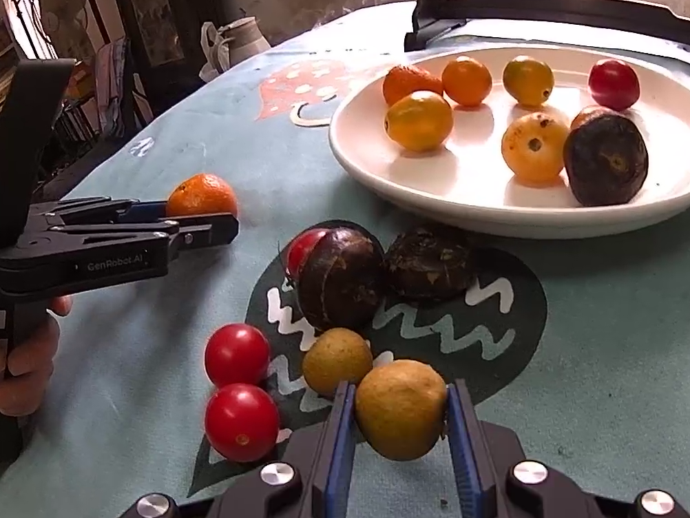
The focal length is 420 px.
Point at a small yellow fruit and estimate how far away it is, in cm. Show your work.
Location: (401, 409)
Edge pixels: (401, 359), (401, 461)
Size in pixels = 461 - 359 = 102 px
Physical size ~ 2.8 cm
Distance from the camera = focal length * physical size / size in pixels = 420 * 2.8 / 102 = 11.5 cm
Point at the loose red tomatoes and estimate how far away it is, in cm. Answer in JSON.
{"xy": [240, 421], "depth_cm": 13.6}
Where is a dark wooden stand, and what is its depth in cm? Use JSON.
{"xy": [562, 9], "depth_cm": 38.5}
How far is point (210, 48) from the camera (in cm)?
106.7
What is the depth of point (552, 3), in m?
0.39
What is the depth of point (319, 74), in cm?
40.6
